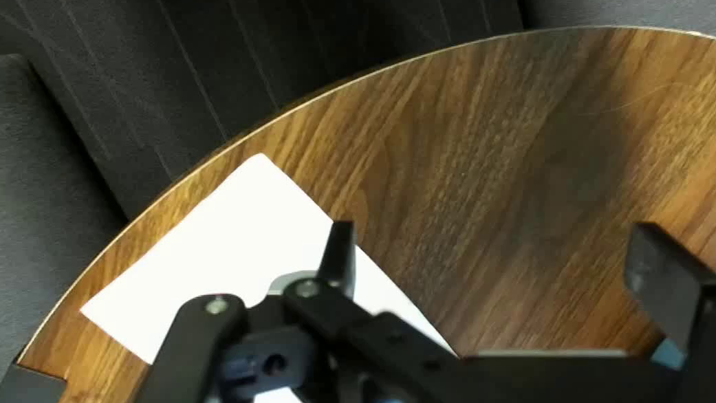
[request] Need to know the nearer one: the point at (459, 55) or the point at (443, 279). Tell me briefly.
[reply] Closer: the point at (459, 55)
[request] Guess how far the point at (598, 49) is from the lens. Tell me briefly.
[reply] I'd say 10.3 inches.
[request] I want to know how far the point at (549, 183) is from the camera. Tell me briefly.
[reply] The point at (549, 183) sits about 11.1 inches away.
